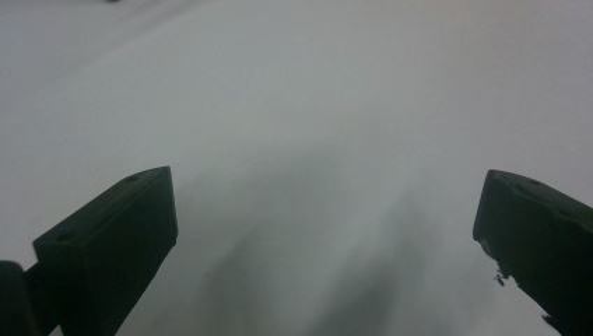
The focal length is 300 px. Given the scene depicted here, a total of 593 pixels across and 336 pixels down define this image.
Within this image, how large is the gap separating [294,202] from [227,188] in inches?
1.15

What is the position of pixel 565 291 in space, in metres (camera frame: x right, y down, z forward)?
(0.056, 0.026, 0.063)

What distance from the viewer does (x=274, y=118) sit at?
0.492 feet

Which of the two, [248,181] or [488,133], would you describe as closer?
[248,181]

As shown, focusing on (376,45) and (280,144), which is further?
(376,45)

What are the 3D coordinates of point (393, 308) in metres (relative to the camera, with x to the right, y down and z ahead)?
(0.036, 0.052, 0.111)

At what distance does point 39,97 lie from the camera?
0.476ft

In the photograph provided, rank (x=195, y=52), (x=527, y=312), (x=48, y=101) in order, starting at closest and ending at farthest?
(x=527, y=312) → (x=48, y=101) → (x=195, y=52)

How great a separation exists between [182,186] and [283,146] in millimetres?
48

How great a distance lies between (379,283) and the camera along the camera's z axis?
4.52 inches

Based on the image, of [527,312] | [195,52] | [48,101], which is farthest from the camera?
[195,52]

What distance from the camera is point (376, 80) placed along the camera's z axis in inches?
6.66

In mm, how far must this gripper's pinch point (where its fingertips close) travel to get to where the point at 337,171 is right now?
27

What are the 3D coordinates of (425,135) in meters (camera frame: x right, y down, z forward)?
(0.066, -0.016, 0.153)

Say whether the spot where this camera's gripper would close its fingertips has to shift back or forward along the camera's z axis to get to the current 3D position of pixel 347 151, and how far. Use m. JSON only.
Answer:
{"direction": "forward", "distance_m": 0.031}

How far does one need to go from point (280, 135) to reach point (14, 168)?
0.113 meters

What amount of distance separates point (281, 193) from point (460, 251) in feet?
0.255

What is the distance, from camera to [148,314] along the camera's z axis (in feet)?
0.339

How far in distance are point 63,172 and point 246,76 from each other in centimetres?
9.5

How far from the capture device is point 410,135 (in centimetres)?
15.2

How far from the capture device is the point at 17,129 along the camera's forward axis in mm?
135

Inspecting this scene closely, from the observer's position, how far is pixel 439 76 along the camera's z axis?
17.5cm

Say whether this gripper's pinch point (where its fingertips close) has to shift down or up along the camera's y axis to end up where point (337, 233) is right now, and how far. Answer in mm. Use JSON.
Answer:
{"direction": "down", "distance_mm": 20}

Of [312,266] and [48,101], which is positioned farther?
[48,101]

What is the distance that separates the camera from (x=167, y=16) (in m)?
0.183

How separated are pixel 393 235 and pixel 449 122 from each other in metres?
0.074

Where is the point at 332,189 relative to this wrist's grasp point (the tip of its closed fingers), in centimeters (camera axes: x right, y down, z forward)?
(0.6, 0.3, 2.1)
